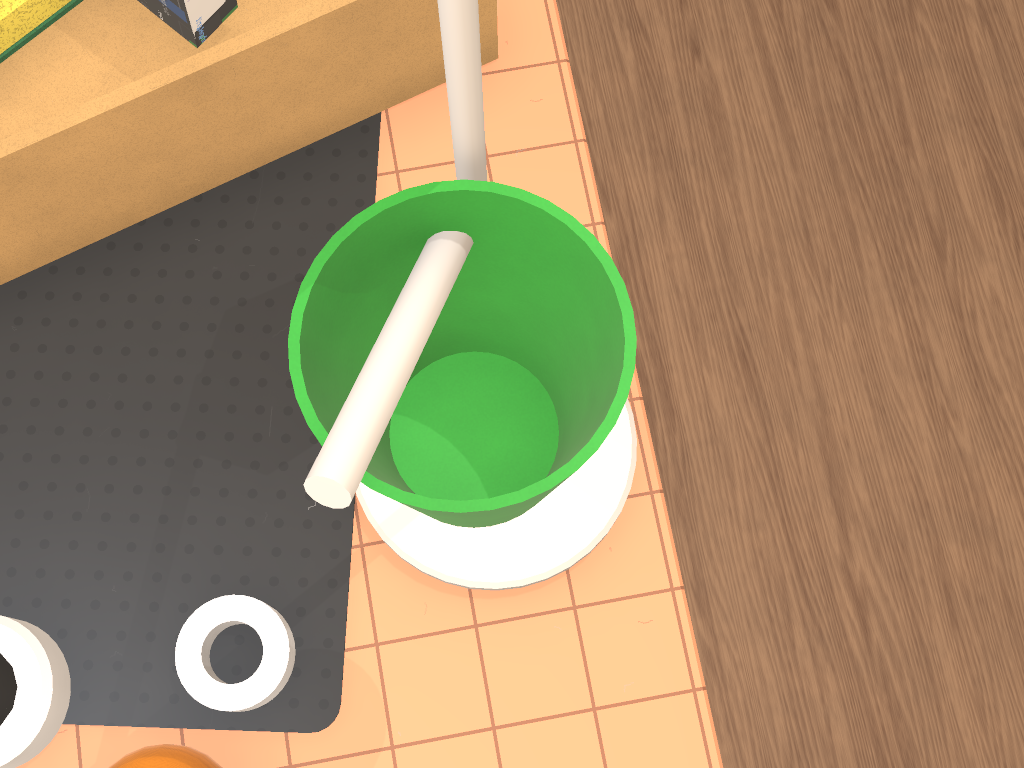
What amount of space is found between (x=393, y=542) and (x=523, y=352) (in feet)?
0.926

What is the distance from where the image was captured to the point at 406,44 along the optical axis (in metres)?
0.708

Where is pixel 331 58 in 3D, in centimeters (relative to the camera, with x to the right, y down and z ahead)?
(-9.7, -17.4, 68.5)

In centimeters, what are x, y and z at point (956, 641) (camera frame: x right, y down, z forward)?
(54.7, 31.7, 157.5)

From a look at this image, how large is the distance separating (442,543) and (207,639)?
0.132 meters

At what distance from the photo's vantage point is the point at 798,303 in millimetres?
1692

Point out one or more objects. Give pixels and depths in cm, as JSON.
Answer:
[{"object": "cup", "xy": [486, 356], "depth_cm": 43.5}]

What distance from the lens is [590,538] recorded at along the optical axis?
681 millimetres

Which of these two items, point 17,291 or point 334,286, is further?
point 17,291

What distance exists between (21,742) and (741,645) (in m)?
1.086

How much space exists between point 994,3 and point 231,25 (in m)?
1.378

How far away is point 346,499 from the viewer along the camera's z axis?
1.002ft

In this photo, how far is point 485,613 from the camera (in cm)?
68.7

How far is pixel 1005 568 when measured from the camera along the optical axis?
1599 mm

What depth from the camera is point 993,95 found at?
1.772m

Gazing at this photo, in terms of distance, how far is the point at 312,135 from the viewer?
0.750 meters

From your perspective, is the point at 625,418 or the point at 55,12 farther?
the point at 55,12

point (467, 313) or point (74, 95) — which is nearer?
point (467, 313)
